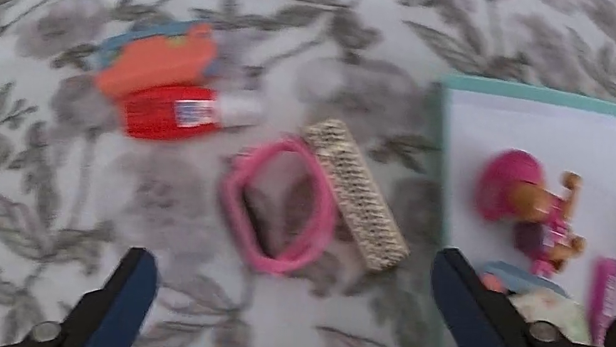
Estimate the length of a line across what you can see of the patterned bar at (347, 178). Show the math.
True size ≈ 8.2 cm
Opposite edges: (320, 121), (391, 267)
Apparent size = √((391 - 320)² + (267 - 121)²) = 162 px
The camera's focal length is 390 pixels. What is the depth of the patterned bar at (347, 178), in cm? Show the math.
Distance from the camera = focal length · true size / apparent size = 390 · 8.2 / 162 = 19.7 cm
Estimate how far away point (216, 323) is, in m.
0.176
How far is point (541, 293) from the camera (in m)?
0.163
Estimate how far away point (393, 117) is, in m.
0.217
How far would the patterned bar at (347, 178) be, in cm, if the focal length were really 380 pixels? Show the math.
Distance from the camera = focal length · true size / apparent size = 380 · 8.2 / 162 = 19.2 cm
